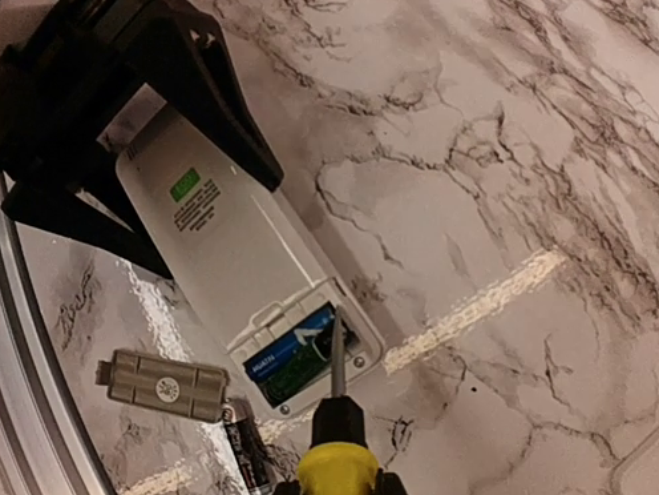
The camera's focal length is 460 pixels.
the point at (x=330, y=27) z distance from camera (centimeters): 23.2
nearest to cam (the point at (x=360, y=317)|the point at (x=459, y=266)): point at (x=360, y=317)
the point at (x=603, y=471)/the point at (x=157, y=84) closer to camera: point at (x=157, y=84)
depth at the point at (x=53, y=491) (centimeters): 17.5
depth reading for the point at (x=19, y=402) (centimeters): 18.8
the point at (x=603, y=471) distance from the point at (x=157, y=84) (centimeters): 23.5
